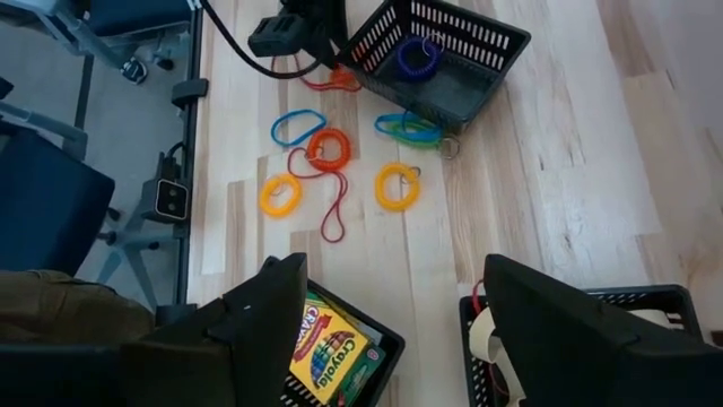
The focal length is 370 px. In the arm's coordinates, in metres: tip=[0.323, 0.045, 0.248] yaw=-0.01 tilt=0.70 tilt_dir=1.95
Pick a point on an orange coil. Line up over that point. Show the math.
Orange coil: pixel (328, 135)
Where the gripper would land: (456, 298)
Gap right in the image ≈ -0.135 m
Gap up in the image ≈ 0.187 m
Image right, in the arm's axes = (cos(yaw), sin(yaw)) = (cos(-0.01), sin(-0.01)) = (1.000, -0.010)
Image up, in the arm's axes = (-sin(yaw), cos(yaw)) = (0.010, 1.000)
Move = gap right × image right + gap up × image up = -0.135 × (1.000, -0.010) + 0.187 × (0.010, 1.000) = (-0.133, 0.188) m
Target = tip + move = (0.323, 0.045) + (-0.133, 0.188) = (0.190, 0.233) m
Length of the move = √((-0.133)² + 0.188²) = 0.230 m
Already lined up (within 0.02 m)? 0.230 ≥ 0.02, so no
